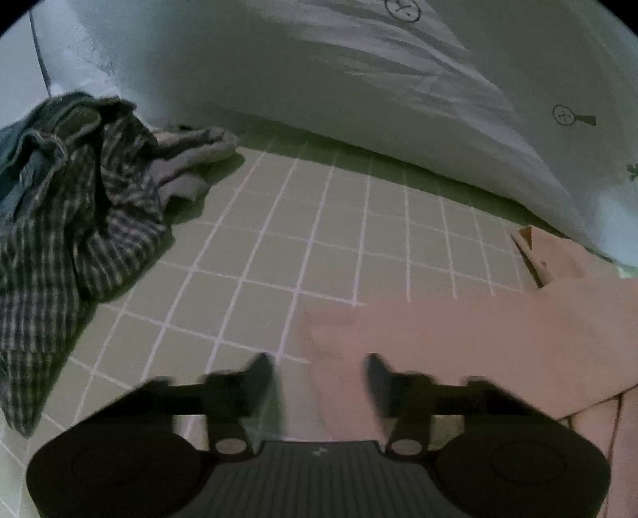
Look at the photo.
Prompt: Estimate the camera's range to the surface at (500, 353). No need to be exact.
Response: 7 inches

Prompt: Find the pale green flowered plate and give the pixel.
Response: Not in this picture

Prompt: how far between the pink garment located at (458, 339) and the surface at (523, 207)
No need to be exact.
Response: 9 inches

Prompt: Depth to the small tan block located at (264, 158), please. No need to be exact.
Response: No small tan block in this image

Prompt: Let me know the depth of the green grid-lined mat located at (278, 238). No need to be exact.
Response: 9 inches

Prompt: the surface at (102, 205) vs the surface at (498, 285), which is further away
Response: The surface at (498, 285)

